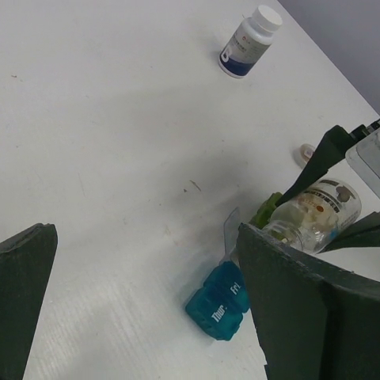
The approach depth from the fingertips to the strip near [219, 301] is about 11 mm.
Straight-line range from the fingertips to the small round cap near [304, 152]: 343 mm.
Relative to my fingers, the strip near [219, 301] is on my right.
